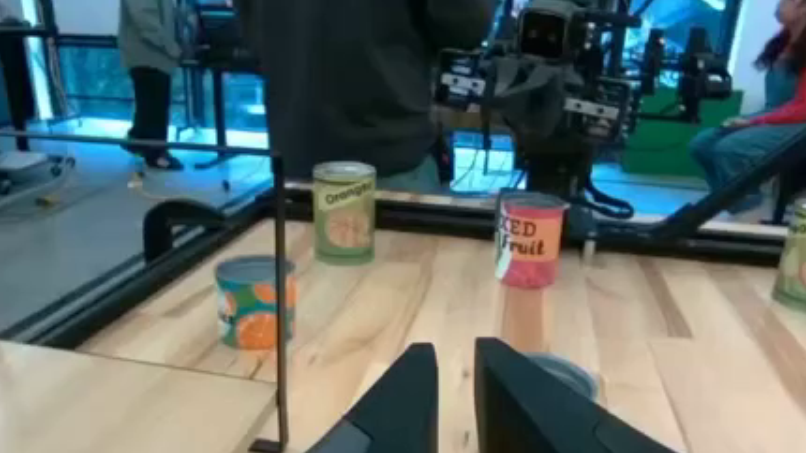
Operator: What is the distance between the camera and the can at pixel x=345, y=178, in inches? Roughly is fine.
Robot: About 25in.
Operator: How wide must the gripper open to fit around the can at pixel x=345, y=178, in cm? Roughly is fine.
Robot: That'd be about 6cm.
